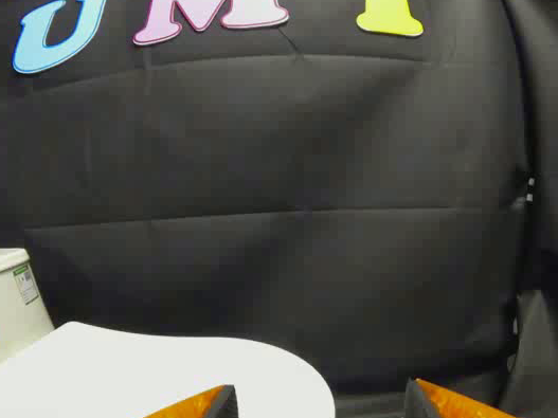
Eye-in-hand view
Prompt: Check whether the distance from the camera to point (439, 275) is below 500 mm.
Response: No.

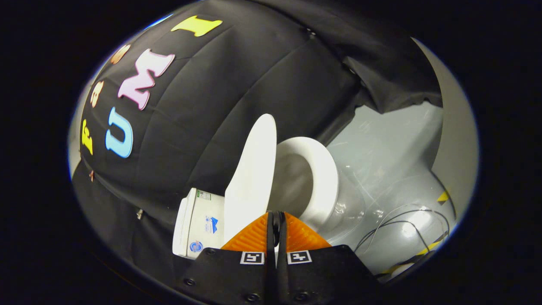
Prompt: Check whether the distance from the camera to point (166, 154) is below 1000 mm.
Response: Yes.

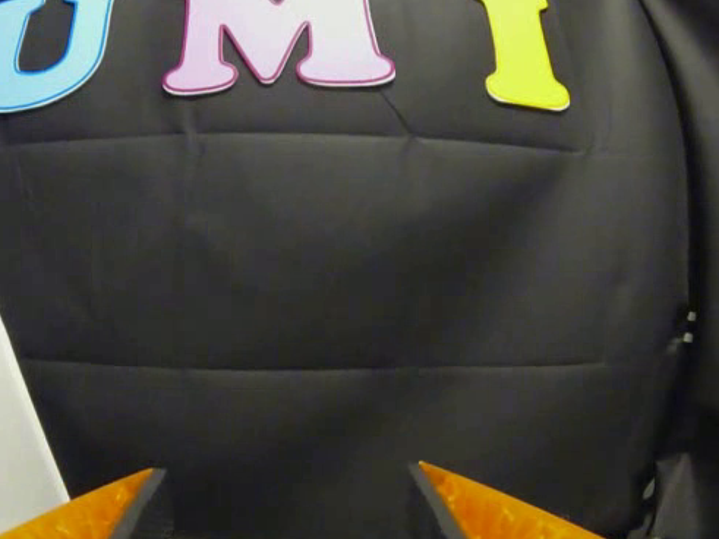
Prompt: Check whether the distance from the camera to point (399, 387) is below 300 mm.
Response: No.

